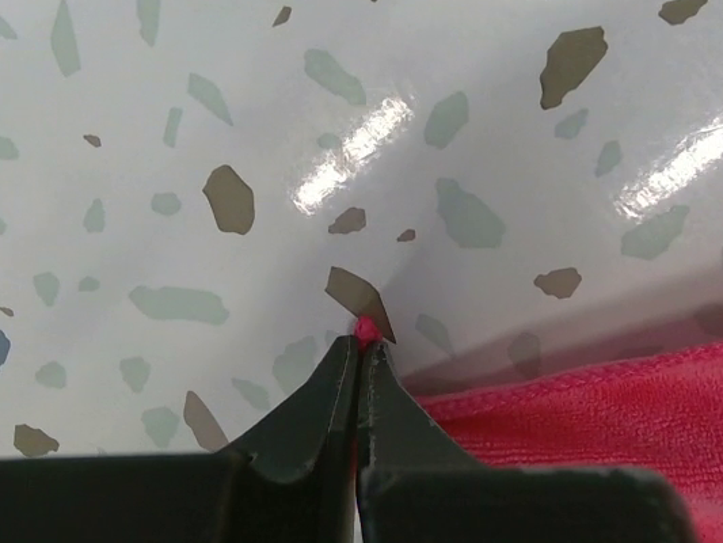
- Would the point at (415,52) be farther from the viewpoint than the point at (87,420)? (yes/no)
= no
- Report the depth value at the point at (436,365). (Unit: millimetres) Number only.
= 149
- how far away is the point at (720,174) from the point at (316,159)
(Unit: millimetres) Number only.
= 95
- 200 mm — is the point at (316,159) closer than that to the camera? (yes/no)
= yes
